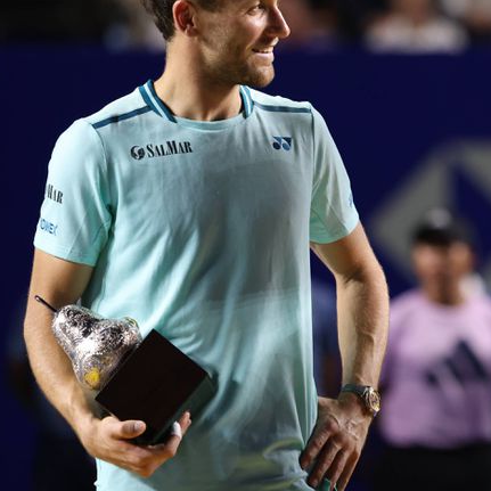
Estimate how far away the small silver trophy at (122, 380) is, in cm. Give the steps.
Edges: (36, 296), (178, 421)
True size ≈ 35.1 cm
Apparent size = √((178 − 36)² + (421 − 296)²) = 189 px
Focal length ≈ 3060 px
Distance = focal length × true size / apparent size = 3060 × 35.1 / 189 = 568.3 cm
